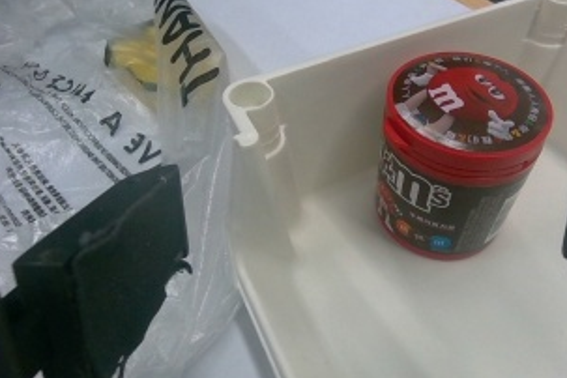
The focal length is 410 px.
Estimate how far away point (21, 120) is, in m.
0.23
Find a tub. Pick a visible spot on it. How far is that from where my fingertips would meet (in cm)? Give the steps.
Where the fingertips would meet: at (371, 188), depth ≈ 11.2 cm
Tub: at (463, 152), depth ≈ 14.0 cm
Forward = object depth - fingertip depth = 14.0 - 11.2 = 2.8 cm
Right of the fingertips ≈ 3.4 cm
Down from the fingertips ≈ -1.0 cm
Total distance = √(forward² + right² + down²) = √(2.8² + 3.4² + (-1.0)²) = 4.5 cm
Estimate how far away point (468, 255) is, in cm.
19.0
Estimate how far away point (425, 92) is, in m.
0.16
